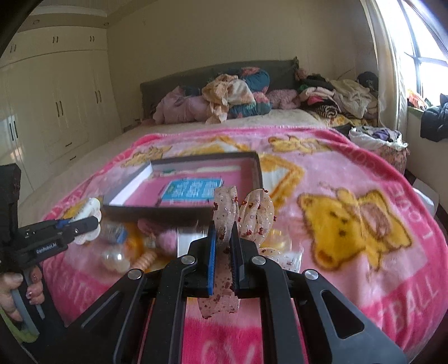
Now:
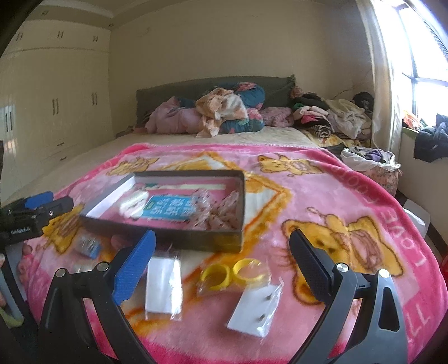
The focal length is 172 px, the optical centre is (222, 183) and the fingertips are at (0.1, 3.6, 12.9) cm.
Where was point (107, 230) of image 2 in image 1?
[132, 215]
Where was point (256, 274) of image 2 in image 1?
[279, 242]
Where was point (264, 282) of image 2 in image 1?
[286, 249]
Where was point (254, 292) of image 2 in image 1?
[277, 258]
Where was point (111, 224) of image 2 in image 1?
[135, 209]
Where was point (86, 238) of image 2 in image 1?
[111, 225]
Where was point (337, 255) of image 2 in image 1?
[350, 225]
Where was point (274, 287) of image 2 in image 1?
[295, 253]
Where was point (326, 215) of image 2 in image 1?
[337, 189]
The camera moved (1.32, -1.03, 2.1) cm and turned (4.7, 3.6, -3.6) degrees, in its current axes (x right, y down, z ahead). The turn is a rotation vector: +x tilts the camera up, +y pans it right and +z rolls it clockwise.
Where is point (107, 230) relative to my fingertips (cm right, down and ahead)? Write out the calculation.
Same point in image 1: (132, 215)
Lens distortion: too large to triangulate
Depth ≈ 23.1 cm
Right of the camera ≈ -19.0 cm
Down from the camera ≈ 7.7 cm
Offset = (right, down, depth) - fingertips = (-19.0, 7.7, 23.1) - (0.1, 3.6, 12.9) = (-19.1, 4.1, 10.2) cm
Would the fingertips close on that exact spot? no
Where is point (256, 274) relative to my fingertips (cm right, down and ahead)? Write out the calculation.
Same point in image 1: (279, 242)
Lens distortion: too large to triangulate
Depth ≈ 16.7 cm
Right of the camera ≈ 3.7 cm
Down from the camera ≈ 10.0 cm
Offset = (right, down, depth) - fingertips = (3.7, 10.0, 16.7) - (0.1, 3.6, 12.9) = (3.6, 6.4, 3.8) cm
Would the fingertips close on that exact spot? no
